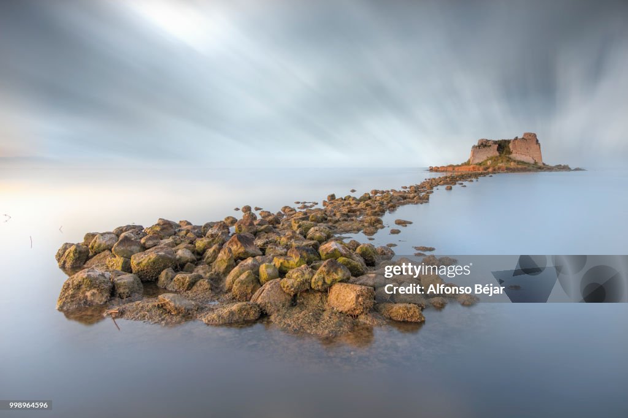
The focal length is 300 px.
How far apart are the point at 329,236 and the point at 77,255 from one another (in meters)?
10.5

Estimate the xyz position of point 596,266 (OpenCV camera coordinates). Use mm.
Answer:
(11680, 2372, 12477)

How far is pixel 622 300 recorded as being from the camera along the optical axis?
8953mm

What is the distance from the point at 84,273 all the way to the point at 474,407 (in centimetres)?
1040

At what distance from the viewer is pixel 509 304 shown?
8.42 meters

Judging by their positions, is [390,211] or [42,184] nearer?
[390,211]

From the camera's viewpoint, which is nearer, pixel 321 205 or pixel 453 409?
pixel 453 409

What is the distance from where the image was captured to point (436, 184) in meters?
54.8

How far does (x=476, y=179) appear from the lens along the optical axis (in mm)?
71375

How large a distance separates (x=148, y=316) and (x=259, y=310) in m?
2.89

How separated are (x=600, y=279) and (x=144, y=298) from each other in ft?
49.9

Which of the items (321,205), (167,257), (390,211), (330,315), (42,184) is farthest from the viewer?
(42,184)

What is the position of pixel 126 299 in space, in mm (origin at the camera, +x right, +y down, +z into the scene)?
(-5502, 2657, 8859)

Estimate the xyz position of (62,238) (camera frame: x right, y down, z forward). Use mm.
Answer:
(-14100, 1670, 16938)

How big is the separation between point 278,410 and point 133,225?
14.4m

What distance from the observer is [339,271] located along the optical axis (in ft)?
27.8

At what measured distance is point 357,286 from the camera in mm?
7852

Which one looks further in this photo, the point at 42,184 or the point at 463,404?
the point at 42,184

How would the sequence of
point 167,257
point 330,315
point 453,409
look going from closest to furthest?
point 453,409 < point 330,315 < point 167,257

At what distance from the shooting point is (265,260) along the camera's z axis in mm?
10234

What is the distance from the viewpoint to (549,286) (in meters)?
9.66

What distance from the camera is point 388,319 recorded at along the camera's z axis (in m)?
7.50

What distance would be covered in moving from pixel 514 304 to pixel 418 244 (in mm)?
6814
